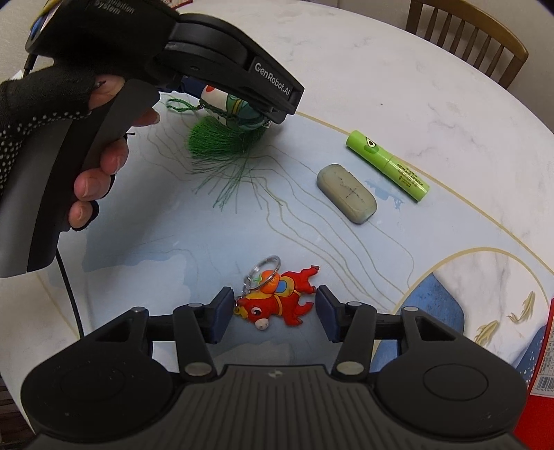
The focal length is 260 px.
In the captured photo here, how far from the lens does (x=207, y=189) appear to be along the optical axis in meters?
0.21

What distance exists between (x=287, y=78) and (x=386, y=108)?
6.55 inches

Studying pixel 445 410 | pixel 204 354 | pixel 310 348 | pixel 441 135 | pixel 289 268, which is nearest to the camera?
pixel 445 410

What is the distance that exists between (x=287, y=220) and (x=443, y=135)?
0.19 meters

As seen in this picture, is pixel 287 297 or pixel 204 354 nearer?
pixel 204 354

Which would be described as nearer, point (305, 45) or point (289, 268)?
point (289, 268)

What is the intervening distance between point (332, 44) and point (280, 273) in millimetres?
309

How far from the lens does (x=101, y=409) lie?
0.116ft

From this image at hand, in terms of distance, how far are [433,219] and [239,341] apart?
0.18 m

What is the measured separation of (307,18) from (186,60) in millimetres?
369

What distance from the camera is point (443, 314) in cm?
16.0

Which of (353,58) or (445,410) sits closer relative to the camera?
(445,410)

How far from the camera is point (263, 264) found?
18.3cm

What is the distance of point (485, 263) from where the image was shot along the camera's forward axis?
17.0 cm

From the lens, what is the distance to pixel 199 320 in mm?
93

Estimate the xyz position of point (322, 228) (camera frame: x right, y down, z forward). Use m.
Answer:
(0.035, -0.002, 0.190)

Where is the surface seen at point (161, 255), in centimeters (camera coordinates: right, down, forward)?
(-8.8, 1.9, 19.0)

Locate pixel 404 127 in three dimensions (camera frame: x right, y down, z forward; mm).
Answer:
(130, -104, 222)

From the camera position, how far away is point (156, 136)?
23.5 cm

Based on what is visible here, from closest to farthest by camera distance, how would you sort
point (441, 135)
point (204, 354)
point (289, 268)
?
point (204, 354) < point (289, 268) < point (441, 135)

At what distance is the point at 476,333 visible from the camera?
15.1 cm

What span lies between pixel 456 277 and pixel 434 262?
25 millimetres

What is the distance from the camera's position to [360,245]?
0.602ft
